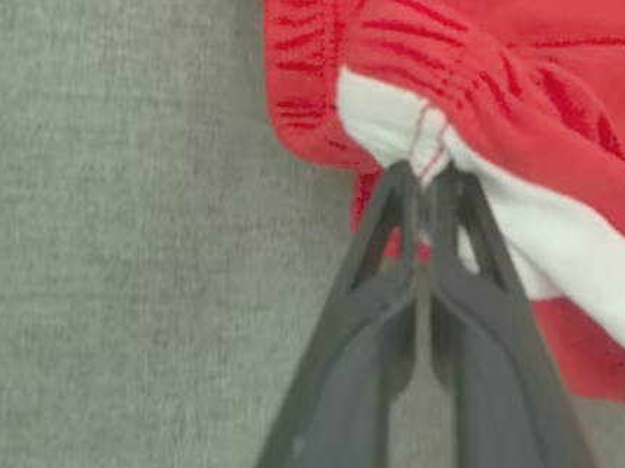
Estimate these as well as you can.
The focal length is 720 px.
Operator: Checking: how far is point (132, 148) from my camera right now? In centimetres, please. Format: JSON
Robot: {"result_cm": 15}
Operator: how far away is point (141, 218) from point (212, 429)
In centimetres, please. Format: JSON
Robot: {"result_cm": 5}
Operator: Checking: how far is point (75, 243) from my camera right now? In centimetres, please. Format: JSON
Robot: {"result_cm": 15}
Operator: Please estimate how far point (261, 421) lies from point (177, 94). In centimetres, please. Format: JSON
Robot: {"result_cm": 7}
